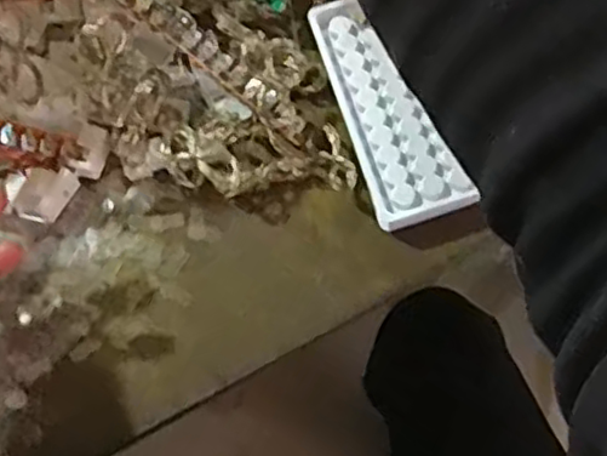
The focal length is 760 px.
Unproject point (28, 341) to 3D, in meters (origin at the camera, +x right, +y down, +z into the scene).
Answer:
(-0.140, 0.059, 0.400)

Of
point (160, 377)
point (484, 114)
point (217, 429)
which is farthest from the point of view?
point (217, 429)

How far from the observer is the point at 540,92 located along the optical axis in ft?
0.73

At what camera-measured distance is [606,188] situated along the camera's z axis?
0.21 m

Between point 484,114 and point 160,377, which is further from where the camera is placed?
point 160,377

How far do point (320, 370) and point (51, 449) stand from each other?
0.73m

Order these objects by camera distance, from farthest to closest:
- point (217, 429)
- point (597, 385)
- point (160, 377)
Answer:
1. point (217, 429)
2. point (160, 377)
3. point (597, 385)

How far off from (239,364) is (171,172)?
4.26 inches

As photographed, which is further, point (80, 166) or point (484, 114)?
point (80, 166)

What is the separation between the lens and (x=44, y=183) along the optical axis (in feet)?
1.33

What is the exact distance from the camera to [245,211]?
416mm

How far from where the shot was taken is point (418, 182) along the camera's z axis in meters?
0.39

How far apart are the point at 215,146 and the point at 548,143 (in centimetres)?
22.1

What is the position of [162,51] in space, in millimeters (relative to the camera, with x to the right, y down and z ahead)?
(-76, -96, 427)

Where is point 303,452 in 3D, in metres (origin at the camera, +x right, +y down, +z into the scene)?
(0.000, 0.314, 1.048)

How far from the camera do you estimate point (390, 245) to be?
40.0 centimetres

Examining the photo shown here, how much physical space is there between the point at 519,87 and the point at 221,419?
0.93 meters

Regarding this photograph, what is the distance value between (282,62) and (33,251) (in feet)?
0.55

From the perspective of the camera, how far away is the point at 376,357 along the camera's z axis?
0.67 meters

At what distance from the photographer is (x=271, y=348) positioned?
1.288ft

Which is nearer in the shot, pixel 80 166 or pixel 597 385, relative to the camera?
pixel 597 385

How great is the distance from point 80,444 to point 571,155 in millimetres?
283

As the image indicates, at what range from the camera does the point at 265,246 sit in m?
0.41
